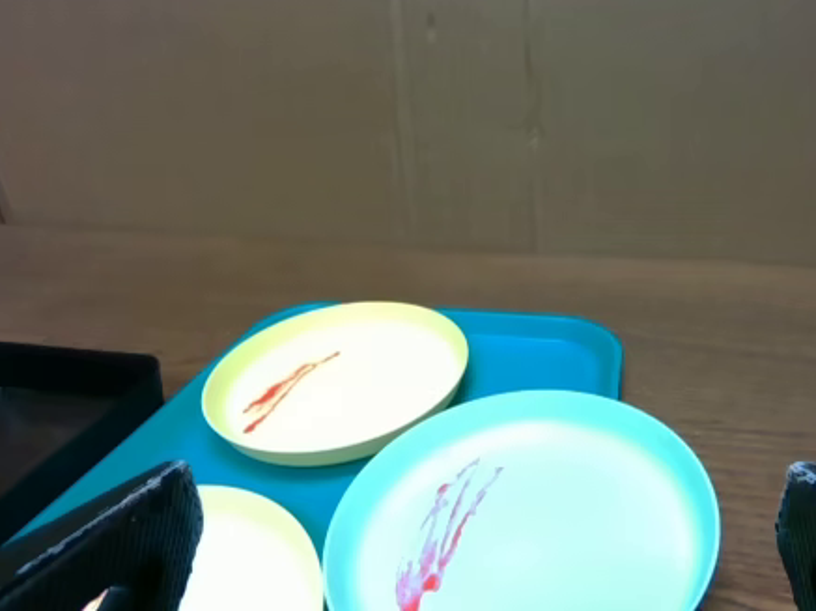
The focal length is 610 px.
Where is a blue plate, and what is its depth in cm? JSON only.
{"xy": [534, 507], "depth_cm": 32.5}
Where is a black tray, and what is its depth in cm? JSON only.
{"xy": [25, 408], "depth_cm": 45.1}
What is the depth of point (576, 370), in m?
0.443
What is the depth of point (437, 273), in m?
0.628
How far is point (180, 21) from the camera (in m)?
0.688
